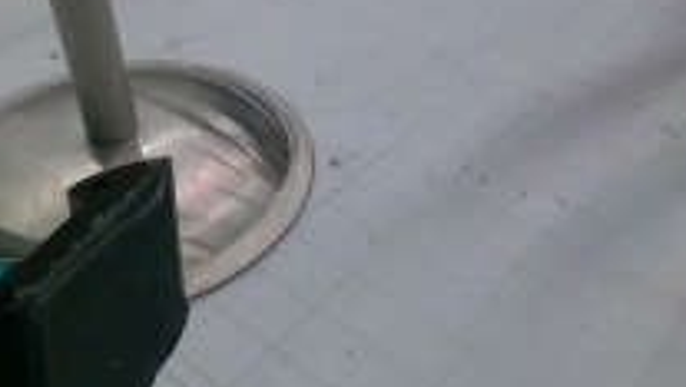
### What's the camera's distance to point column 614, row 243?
0.257 meters

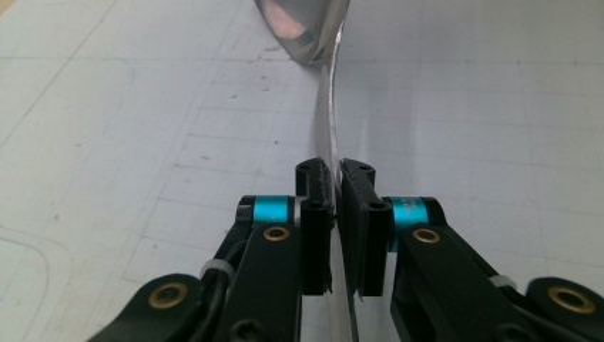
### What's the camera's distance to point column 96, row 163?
0.176 meters

